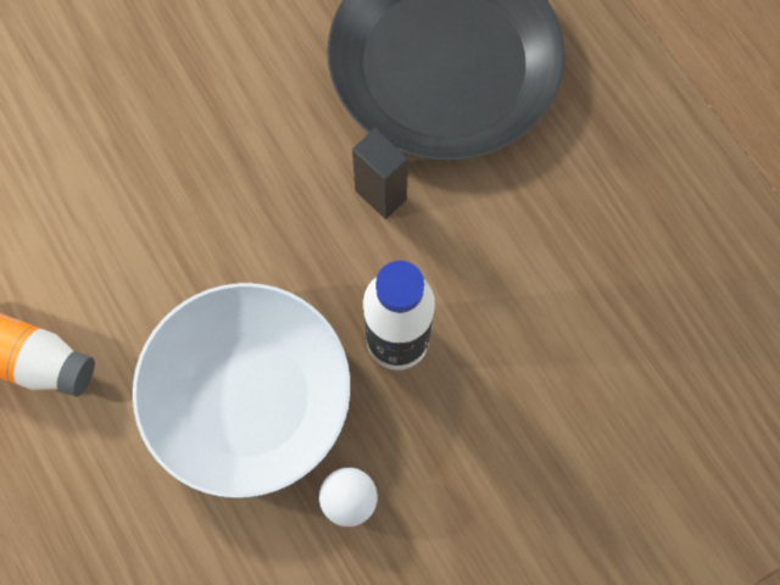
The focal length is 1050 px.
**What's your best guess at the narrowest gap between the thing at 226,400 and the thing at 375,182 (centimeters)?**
9 centimeters

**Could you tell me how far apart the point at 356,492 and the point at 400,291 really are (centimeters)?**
15 centimeters

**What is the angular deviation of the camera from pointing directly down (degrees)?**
16 degrees

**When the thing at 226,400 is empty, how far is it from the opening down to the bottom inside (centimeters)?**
4 centimeters

